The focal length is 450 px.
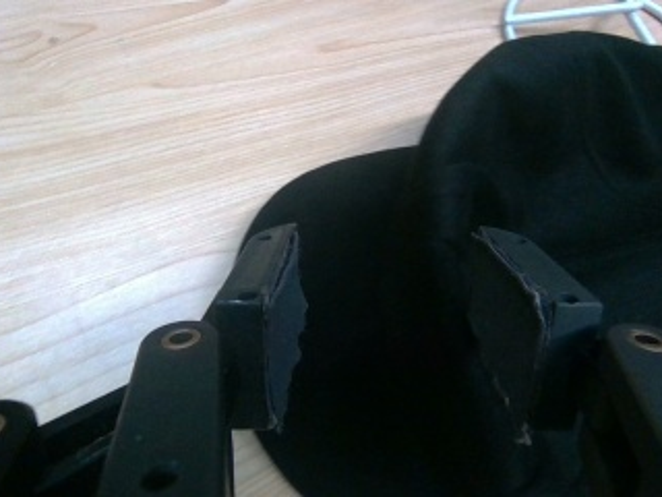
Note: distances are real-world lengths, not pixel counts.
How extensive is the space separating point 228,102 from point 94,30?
8.4 centimetres

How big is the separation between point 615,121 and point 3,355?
28.2cm

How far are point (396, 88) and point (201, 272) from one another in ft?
0.47

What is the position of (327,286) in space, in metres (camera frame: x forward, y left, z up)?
(0.181, 0.001, -0.015)

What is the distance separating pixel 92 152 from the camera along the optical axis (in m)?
0.20

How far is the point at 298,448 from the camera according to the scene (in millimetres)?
156

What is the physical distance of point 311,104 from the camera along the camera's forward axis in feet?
0.76

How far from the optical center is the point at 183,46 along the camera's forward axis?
0.24 m

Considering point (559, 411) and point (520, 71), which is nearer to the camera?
point (559, 411)

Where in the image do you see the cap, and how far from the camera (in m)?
(611, 156), 0.219 m

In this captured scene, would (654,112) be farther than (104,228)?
Yes

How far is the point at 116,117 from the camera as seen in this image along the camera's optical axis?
0.21 m

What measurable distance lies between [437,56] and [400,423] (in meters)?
0.20

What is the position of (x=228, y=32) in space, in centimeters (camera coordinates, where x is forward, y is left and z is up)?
(24.8, 5.6, 11.9)

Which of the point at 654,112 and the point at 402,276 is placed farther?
the point at 654,112

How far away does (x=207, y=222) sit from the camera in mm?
195

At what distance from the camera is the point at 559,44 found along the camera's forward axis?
0.21 meters

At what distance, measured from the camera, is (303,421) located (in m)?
0.16
